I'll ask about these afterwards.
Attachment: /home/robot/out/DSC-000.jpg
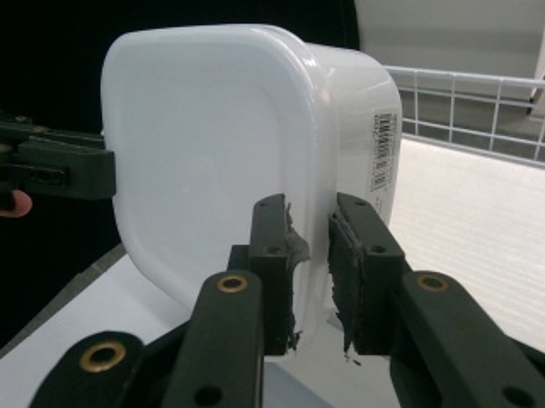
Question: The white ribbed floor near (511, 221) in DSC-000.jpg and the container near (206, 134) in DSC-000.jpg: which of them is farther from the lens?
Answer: the white ribbed floor

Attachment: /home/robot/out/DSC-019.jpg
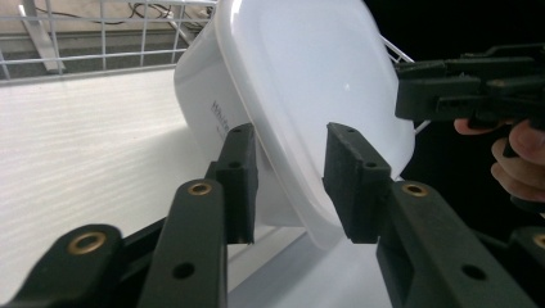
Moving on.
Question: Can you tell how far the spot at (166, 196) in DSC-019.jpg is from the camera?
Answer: about 35.2 cm

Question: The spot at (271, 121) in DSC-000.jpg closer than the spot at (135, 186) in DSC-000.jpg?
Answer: yep

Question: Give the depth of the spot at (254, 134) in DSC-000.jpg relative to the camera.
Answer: about 12.5 cm

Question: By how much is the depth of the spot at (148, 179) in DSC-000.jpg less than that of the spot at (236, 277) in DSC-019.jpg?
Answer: 13.3 cm

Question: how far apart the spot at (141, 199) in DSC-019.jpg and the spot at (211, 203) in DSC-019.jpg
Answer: about 31.0 cm

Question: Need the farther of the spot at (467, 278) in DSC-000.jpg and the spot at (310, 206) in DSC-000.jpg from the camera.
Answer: the spot at (467, 278) in DSC-000.jpg

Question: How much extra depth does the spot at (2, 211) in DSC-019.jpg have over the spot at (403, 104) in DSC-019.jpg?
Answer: about 10.9 cm

